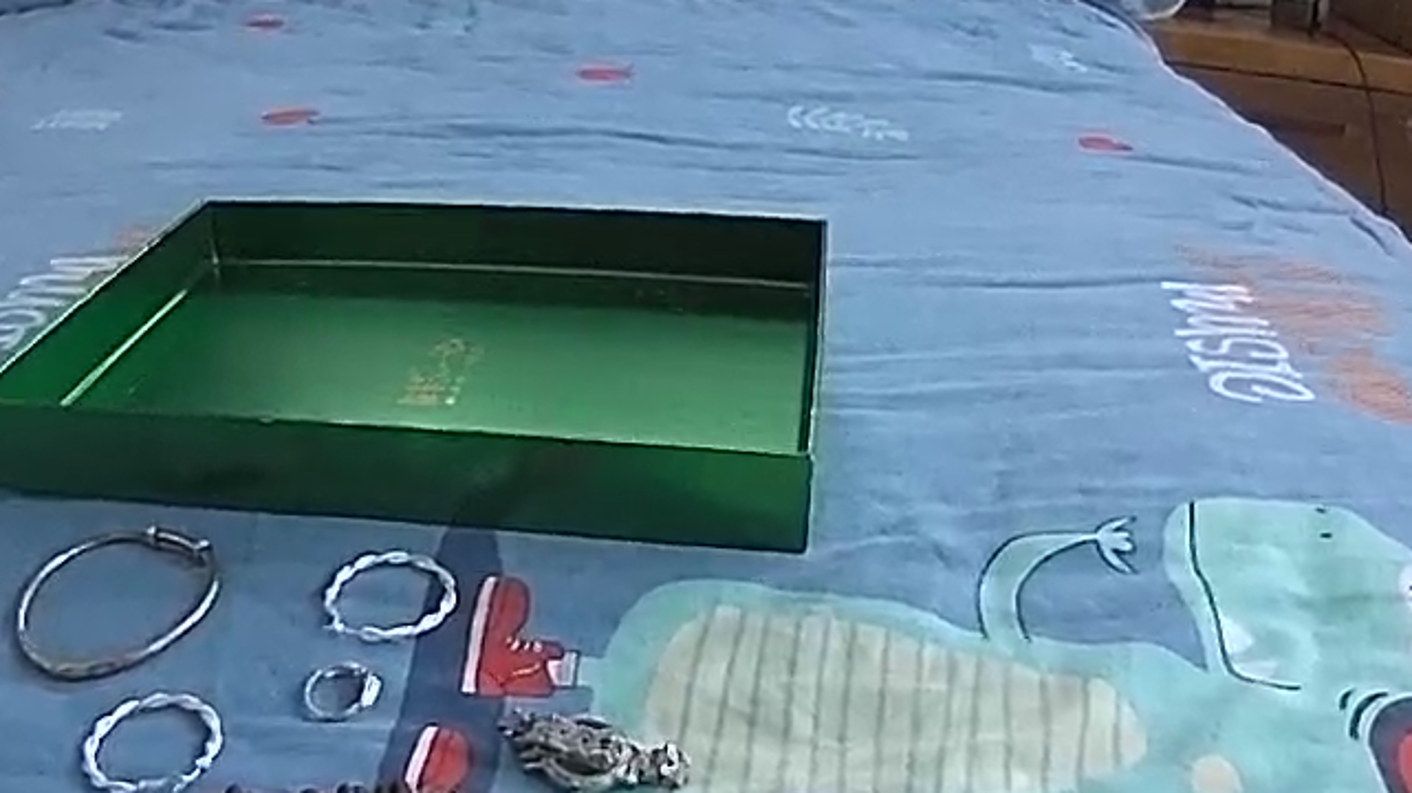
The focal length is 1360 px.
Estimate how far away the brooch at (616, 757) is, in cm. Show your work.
Real size ≈ 4.4 cm
Endpoints: (514, 757), (683, 757)
Size in the image = 683 − 514 = 169 px
Distance = focal length × real size / size in the image = 1360 × 4.4 / 169 = 35.4 cm
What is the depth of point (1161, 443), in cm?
48.0
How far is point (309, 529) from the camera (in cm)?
43.7
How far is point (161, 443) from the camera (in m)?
0.439
